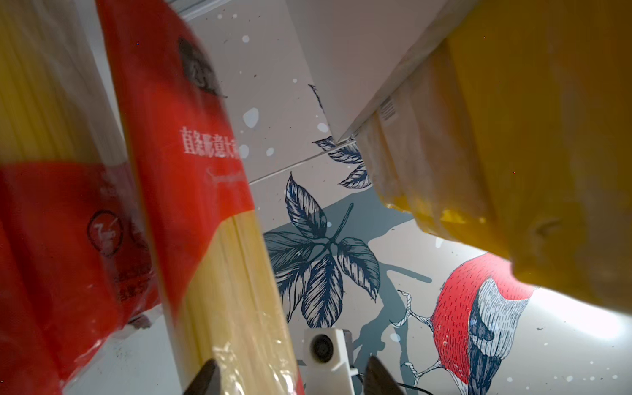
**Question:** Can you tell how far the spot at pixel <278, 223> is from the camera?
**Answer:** 21.7 in.

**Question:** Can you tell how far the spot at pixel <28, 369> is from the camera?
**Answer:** 3.1 in.

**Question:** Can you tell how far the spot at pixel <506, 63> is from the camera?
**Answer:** 2.8 in.

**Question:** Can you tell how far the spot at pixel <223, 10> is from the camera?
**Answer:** 20.6 in.

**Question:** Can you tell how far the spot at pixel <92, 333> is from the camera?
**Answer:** 4.1 in.

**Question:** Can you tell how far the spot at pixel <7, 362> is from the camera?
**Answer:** 2.9 in.

